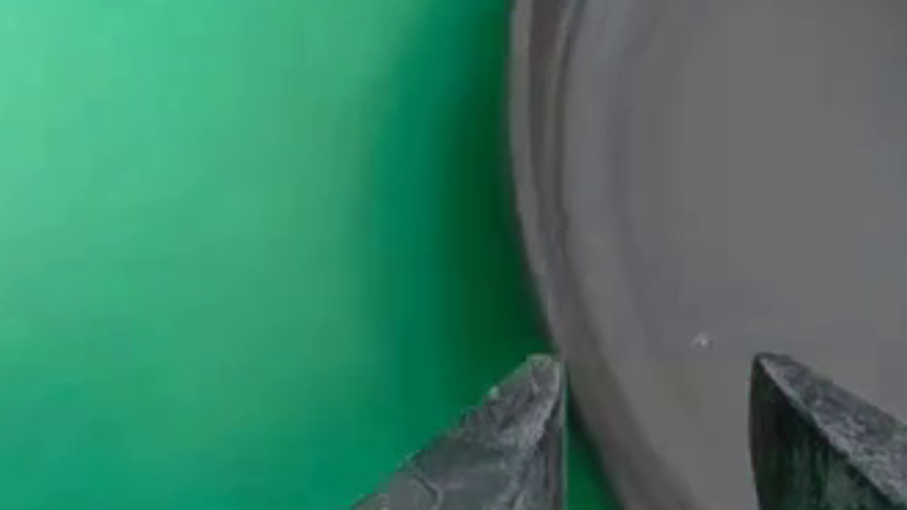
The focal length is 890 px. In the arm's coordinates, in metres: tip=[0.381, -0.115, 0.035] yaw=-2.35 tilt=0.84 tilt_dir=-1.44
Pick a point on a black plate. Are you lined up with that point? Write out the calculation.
Black plate: at (872, 160)
Where the gripper would land if it went straight down: (598, 413)
Gap right in the picture: about 0.075 m
Gap up in the picture: about 0.056 m
Picture right, in the arm's axes = (cos(yaw), sin(yaw)) = (cos(-2.35), sin(-2.35)) = (-0.703, -0.711)
Picture up, in the arm's axes = (-sin(yaw), cos(yaw)) = (0.711, -0.703)
Move = gap right * picture right + gap up * picture up = 0.075 * (-0.703, -0.711) + 0.056 * (0.711, -0.703) = (-0.013, -0.093) m
Target = tip + move = (0.381, -0.115) + (-0.013, -0.093) = (0.368, -0.208) m
Length of the move = sqrt((-0.013)^2 + (-0.093)^2) = 0.094 m
Lined up (within 0.02 m)? 0.094 >= 0.02, so no
